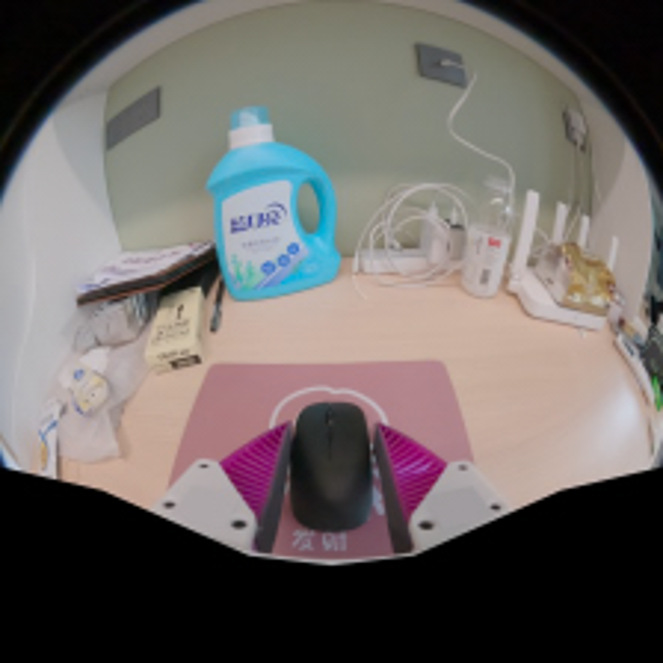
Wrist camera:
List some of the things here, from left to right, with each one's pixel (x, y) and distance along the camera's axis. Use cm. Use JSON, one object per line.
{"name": "stacked book", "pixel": [128, 273], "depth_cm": 34.3}
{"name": "beige small box", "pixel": [176, 332], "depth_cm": 27.6}
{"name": "pink mouse pad", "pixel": [235, 404], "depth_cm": 23.4}
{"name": "blue detergent bottle", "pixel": [261, 250], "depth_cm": 32.5}
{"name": "white power strip", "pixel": [377, 261], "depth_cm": 40.1}
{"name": "white coiled cable", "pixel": [383, 226], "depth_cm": 41.8}
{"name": "clear plastic bottle", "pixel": [489, 238], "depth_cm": 28.6}
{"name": "white wifi router", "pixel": [525, 285], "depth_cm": 31.9}

